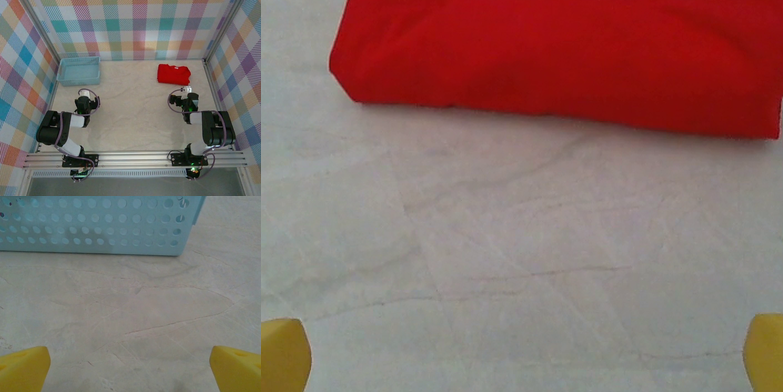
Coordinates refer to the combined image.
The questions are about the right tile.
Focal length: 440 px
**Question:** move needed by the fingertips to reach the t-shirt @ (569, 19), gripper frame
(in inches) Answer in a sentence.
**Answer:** In gripper coordinates, the offset from the fingertips to the t-shirt @ (569, 19) is 0.8 inches to the right, 1.9 inches up and 5.5 inches forward.

